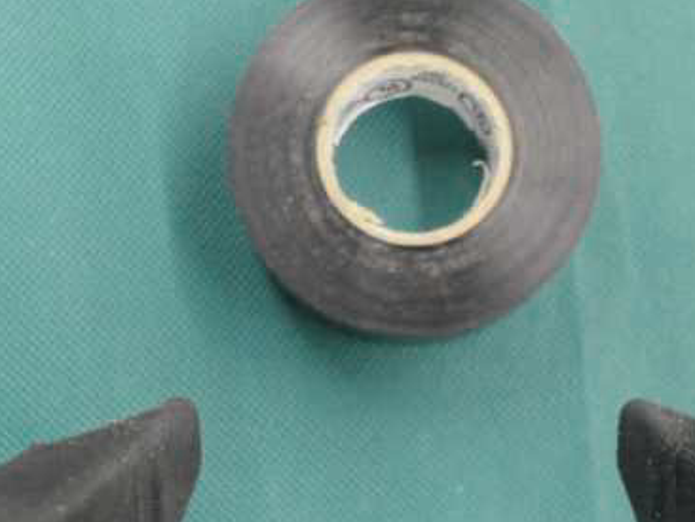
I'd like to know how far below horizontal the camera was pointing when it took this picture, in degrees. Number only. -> 79
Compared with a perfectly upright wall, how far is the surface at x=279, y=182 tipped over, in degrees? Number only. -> 90
